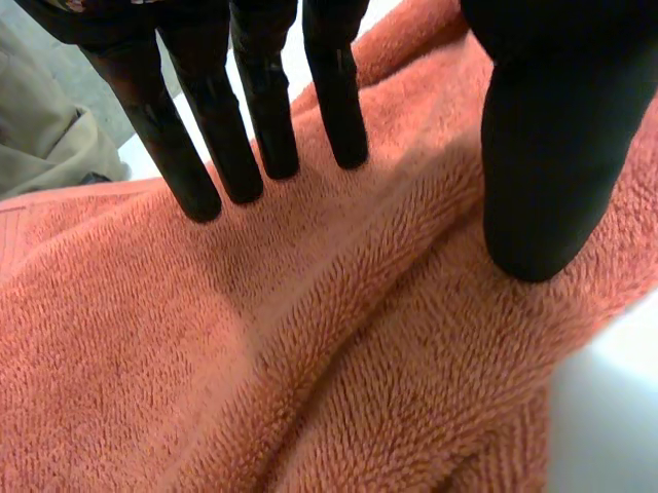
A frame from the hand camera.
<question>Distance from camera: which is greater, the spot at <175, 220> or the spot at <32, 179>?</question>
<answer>the spot at <32, 179></answer>
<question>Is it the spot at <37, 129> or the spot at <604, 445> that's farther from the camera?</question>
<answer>the spot at <37, 129></answer>
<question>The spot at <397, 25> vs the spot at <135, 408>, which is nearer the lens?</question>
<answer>the spot at <135, 408></answer>
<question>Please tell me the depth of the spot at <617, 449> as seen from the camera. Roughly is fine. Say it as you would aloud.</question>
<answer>three inches</answer>
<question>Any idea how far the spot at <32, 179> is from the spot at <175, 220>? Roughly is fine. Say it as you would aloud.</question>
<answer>nine inches</answer>
